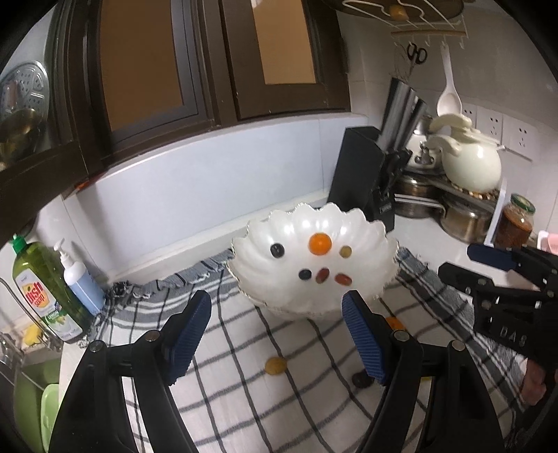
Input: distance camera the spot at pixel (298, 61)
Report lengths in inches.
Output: 17 in
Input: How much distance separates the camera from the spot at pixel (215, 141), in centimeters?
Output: 38 cm
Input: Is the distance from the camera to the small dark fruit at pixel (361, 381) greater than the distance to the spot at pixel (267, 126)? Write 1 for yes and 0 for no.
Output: 0
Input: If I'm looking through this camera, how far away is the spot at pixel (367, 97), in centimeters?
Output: 48 cm
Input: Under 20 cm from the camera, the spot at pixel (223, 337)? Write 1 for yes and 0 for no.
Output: 0
